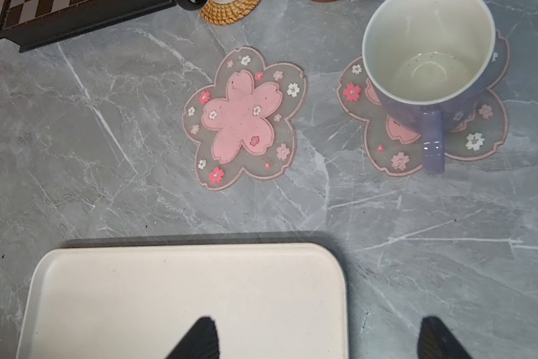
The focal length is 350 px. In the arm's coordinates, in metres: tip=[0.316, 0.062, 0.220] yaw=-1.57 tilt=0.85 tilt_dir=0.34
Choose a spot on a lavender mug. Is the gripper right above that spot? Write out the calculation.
Lavender mug: pixel (427, 61)
Where the gripper would land: (404, 283)
Offset right in the picture ≈ 0.037 m
Offset up in the picture ≈ 0.175 m
Picture right, in the arm's axes = (cos(yaw), sin(yaw)) = (cos(-1.57), sin(-1.57)) = (0.001, -1.000)
Picture up, in the arm's axes = (-sin(yaw), cos(yaw)) = (1.000, 0.001)
Move = offset right × picture right + offset up × picture up = 0.037 × (0.001, -1.000) + 0.175 × (1.000, 0.001) = (0.175, -0.037) m
Goal = tip + move = (0.316, 0.062) + (0.175, -0.037) = (0.491, 0.025) m
Length of the move = √(0.175² + (-0.037)²) = 0.179 m
Lined up (within 0.02 m)? 0.179 ≥ 0.02, so no
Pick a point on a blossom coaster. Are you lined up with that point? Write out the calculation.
Blossom coaster: pixel (385, 147)
Where the gripper would land: (404, 283)
Offset right in the picture ≈ -0.008 m
Offset up in the picture ≈ 0.108 m
Picture right, in the arm's axes = (cos(yaw), sin(yaw)) = (cos(-1.57), sin(-1.57)) = (0.001, -1.000)
Picture up, in the arm's axes = (-sin(yaw), cos(yaw)) = (1.000, 0.001)
Move = offset right × picture right + offset up × picture up = -0.008 × (0.001, -1.000) + 0.108 × (1.000, 0.001) = (0.108, 0.008) m
Goal = tip + move = (0.316, 0.062) + (0.108, 0.008) = (0.424, 0.070) m
Length of the move = √(0.108² + 0.008²) = 0.108 m
Lined up (within 0.02 m)? 0.108 ≥ 0.02, so no
